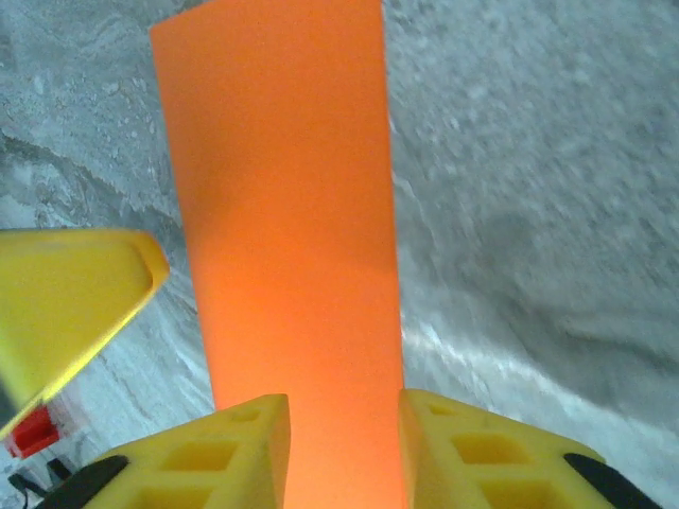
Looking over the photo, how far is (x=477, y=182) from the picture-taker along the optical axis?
0.097 meters

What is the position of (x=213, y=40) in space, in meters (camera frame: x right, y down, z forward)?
(-0.042, -0.071, 0.137)

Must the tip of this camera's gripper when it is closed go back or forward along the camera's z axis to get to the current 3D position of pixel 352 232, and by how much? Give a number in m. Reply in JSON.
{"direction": "forward", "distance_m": 0.029}

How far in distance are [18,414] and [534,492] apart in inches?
4.01

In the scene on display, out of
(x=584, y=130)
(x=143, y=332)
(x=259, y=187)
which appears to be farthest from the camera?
(x=143, y=332)

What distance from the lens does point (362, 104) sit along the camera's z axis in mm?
110

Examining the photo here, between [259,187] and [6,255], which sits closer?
[6,255]

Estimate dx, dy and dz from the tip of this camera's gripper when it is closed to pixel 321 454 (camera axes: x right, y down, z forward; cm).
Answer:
(-0.8, 4.2, 6.6)

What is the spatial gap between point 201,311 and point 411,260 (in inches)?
4.42

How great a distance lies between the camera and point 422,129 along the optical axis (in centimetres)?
10.1

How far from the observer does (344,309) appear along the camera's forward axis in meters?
0.133

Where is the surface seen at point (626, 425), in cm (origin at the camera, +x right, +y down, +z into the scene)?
(6.3, 3.8, 9.1)

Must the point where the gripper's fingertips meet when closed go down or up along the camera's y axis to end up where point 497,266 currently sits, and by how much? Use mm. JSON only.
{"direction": "up", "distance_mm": 33}

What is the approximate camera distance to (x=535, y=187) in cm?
8.9

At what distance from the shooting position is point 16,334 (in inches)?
3.47

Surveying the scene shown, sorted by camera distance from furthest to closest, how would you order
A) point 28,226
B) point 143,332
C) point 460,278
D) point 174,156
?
point 28,226, point 143,332, point 174,156, point 460,278

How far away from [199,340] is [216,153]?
0.299ft

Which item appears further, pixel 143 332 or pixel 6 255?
pixel 143 332

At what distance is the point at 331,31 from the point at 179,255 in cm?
11.9

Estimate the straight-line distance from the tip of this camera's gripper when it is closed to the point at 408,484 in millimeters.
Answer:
20

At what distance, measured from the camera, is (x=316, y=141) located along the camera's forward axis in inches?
4.80

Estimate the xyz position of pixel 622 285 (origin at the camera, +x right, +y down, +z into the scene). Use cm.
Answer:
(5.8, 0.6, 8.4)

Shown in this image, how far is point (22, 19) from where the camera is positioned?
22.0 cm

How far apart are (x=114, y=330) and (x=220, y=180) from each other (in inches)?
2.64

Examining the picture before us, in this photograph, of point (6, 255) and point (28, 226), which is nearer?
point (6, 255)

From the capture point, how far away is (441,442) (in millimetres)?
67

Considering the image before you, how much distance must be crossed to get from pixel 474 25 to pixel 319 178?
5.7 centimetres
